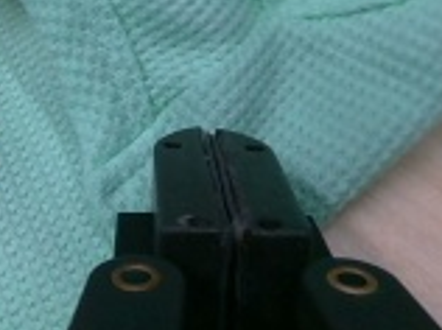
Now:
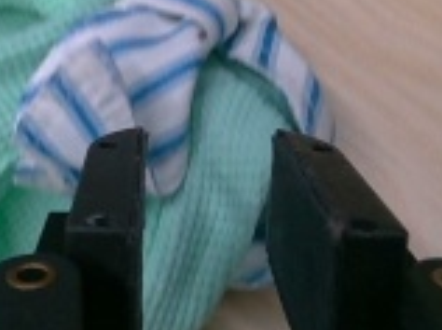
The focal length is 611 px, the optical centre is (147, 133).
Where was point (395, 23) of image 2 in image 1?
out of view
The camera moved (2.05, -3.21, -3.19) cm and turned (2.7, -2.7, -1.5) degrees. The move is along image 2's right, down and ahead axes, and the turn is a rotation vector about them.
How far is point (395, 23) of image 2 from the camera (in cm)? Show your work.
In image 1: out of view, so can't triangulate
Depth ≈ 18.0 cm
